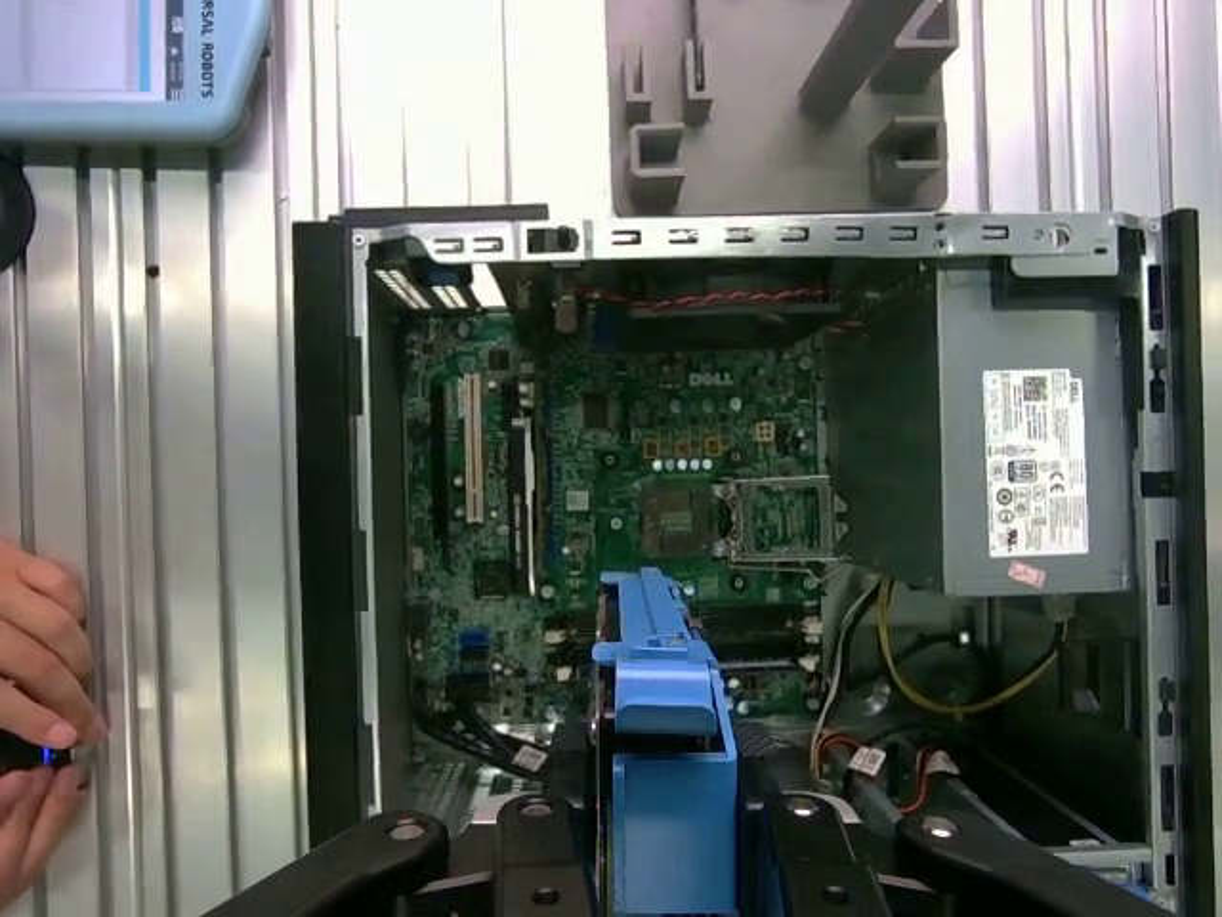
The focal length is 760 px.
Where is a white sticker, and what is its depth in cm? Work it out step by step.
Pixel: (1033, 405)
Endpoints: (1032, 371), (1039, 555)
Apparent size = √((1039 − 1032)² + (555 − 371)²) = 184 px
Physical size ≈ 7.6 cm
Depth = focal length × physical size ÷ apparent size = 760 × 7.6 ÷ 184 = 31.4 cm
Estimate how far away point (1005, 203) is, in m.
0.477
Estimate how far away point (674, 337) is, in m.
0.364
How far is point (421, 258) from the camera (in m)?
0.301
